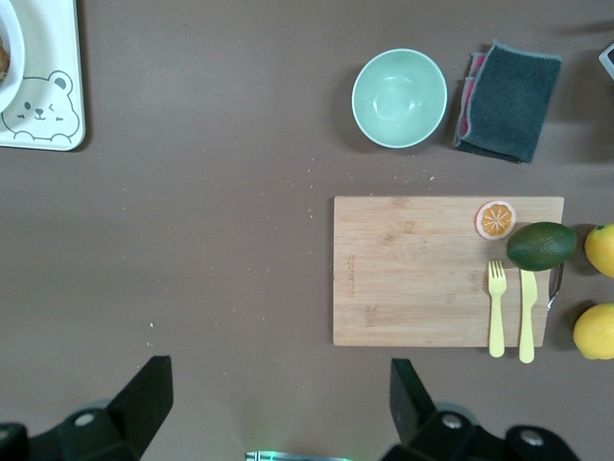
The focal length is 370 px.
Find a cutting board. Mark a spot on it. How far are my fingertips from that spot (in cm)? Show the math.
Where the fingertips would meet: pixel (284, 367), depth ≈ 16.4 cm
Cutting board: pixel (422, 274), depth ≈ 55.8 cm
Forward = object depth - fingertip depth = 55.8 - 16.4 = 39.4 cm
Right of the fingertips ≈ 18.1 cm
Down from the fingertips ≈ 0.4 cm
Total distance = √(forward² + right² + down²) = √(39.4² + 18.1² + 0.4²) = 43.4 cm
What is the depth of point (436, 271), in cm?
55.6
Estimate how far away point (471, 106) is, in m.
0.492
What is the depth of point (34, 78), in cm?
53.1
